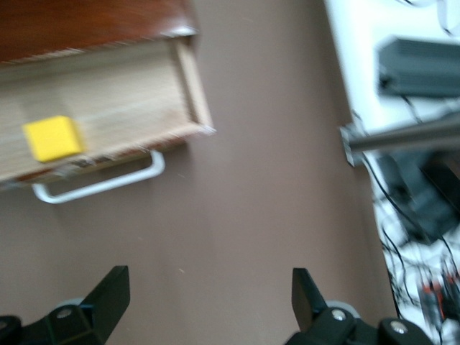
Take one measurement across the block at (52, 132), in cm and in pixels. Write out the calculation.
Actual size ~ 5.4 cm
Opposite edges: (48, 118), (59, 158)
Size in the image = sqrt((59 - 48)**2 + (158 - 118)**2) = 41 px
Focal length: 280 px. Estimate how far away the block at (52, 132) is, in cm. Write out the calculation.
Depth = focal length * actual size / size in the image = 280 * 5.4 / 41 = 36.9 cm
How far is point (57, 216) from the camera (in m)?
0.507
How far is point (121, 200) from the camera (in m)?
0.532
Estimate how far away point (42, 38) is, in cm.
31.6
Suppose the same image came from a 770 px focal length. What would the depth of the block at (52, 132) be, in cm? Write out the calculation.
Depth = focal length * actual size / size in the image = 770 * 5.4 / 41 = 101.4 cm
